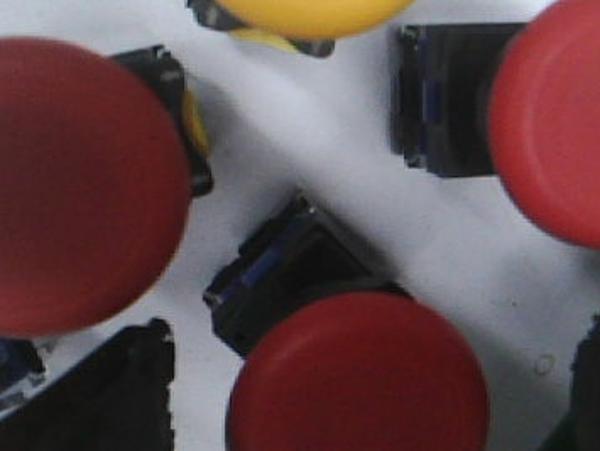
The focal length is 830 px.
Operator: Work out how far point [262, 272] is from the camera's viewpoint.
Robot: Roughly 160 millimeters.
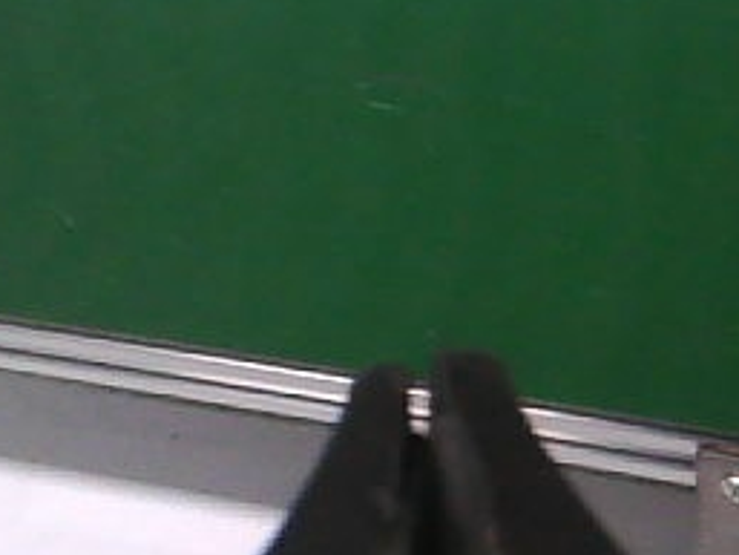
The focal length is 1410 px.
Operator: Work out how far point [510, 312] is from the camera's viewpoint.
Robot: Roughly 319 millimeters.
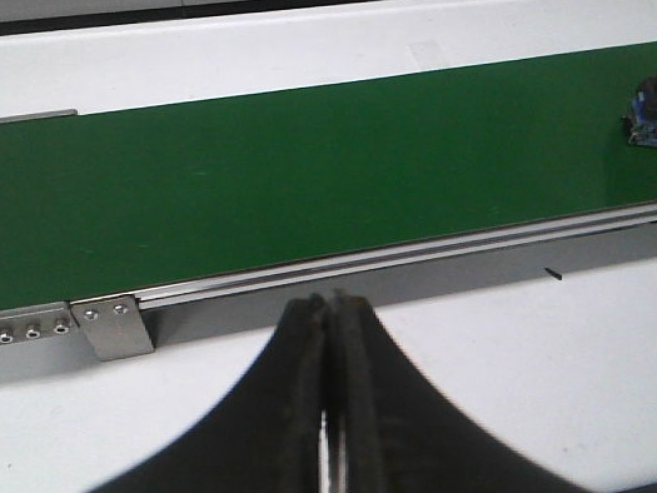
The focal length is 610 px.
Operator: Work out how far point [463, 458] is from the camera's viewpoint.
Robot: Roughly 70 millimeters.
